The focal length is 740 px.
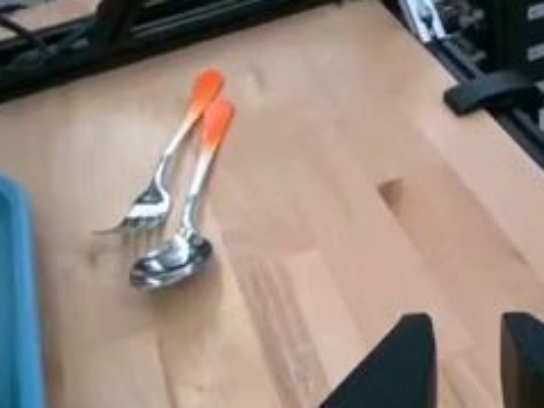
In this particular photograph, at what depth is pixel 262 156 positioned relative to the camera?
0.47 meters

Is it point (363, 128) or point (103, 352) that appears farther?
point (363, 128)

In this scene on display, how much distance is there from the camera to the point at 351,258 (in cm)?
38.7

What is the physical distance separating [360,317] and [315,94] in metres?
0.21

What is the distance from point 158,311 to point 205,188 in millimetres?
97

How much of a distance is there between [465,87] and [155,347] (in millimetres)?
251

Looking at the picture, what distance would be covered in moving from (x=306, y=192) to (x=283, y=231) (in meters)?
0.03

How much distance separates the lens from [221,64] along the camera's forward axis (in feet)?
1.89

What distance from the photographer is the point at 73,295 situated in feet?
1.38

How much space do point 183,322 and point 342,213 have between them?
10.6 centimetres

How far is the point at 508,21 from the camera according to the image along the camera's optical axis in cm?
65.6

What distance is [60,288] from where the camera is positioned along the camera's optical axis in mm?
426

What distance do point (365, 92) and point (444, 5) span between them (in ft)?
0.66

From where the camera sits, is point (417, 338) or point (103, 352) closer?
point (417, 338)

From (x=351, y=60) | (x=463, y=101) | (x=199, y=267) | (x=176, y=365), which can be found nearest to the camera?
(x=176, y=365)

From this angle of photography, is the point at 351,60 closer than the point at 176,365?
No

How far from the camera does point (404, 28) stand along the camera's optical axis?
558 millimetres

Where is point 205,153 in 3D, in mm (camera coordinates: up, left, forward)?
(32, 40, 489)

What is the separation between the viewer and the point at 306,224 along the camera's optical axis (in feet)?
1.36

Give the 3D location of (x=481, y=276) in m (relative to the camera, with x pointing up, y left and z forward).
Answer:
(-0.036, -0.104, 0.356)

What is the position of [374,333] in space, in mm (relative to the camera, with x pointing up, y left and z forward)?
(-62, -49, 346)

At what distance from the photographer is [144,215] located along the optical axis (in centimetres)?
45.5

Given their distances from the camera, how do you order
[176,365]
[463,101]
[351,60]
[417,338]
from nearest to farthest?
1. [417,338]
2. [176,365]
3. [463,101]
4. [351,60]
